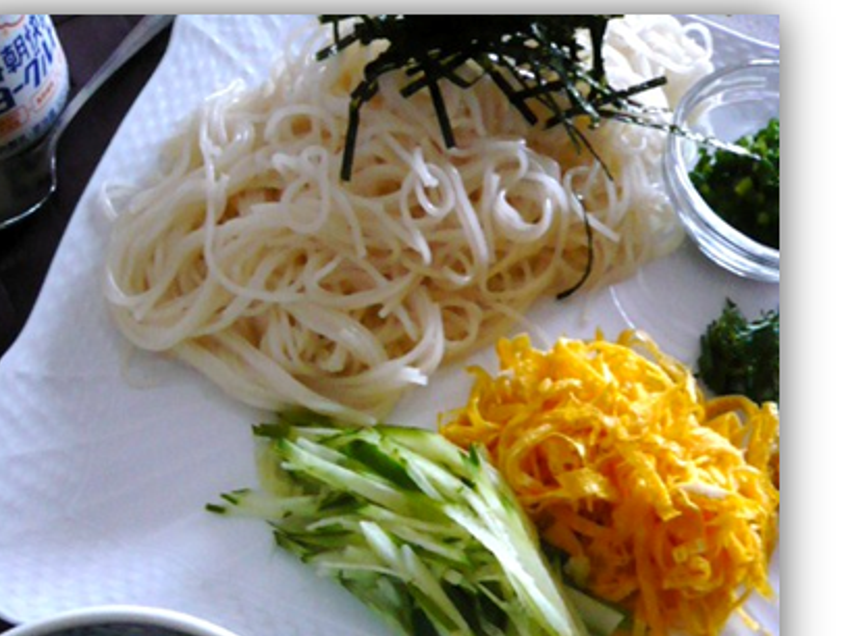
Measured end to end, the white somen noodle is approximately 0.154 m.
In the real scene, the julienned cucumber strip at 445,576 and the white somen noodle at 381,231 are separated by 0.087 m, point to point.
